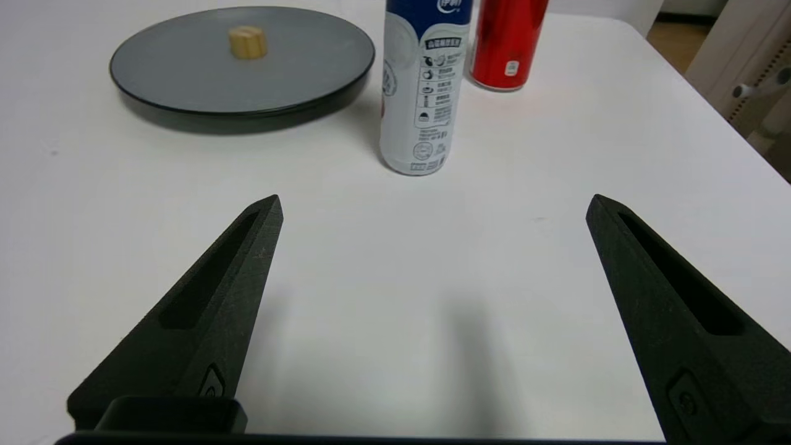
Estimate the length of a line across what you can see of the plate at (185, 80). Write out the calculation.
Physical size ~ 22.4 cm
Edges: (110, 62), (372, 62)
Size in pixels = 372 - 110 = 262 px
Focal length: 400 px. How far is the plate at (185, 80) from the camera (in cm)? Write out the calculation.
Depth = focal length * physical size / size in pixels = 400 * 22.4 / 262 = 34.2 cm
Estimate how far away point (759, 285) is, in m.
0.234
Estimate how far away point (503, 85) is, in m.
0.383
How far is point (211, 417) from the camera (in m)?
0.060
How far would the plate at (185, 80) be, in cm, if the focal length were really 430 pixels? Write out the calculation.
Depth = focal length * physical size / size in pixels = 430 * 22.4 / 262 = 36.8 cm
